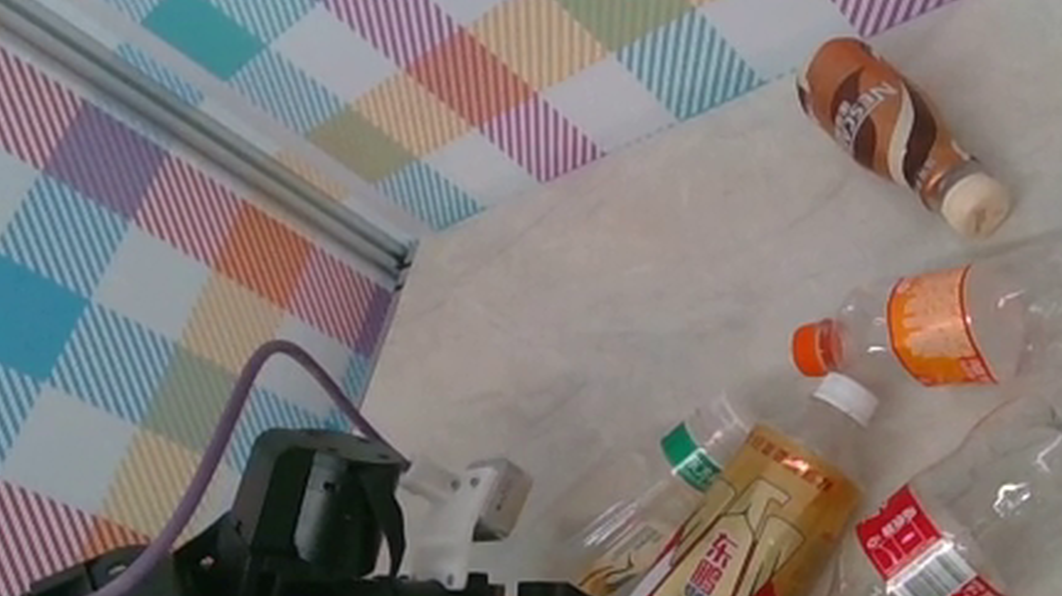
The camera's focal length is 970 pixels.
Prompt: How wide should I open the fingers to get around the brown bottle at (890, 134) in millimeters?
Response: Something like 47 millimetres.

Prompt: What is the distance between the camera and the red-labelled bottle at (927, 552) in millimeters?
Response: The red-labelled bottle at (927, 552) sits about 398 millimetres away.

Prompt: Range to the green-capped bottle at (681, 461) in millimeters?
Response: I'd estimate 540 millimetres.

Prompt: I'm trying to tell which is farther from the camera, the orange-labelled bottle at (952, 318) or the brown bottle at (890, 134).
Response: The brown bottle is the farther one.

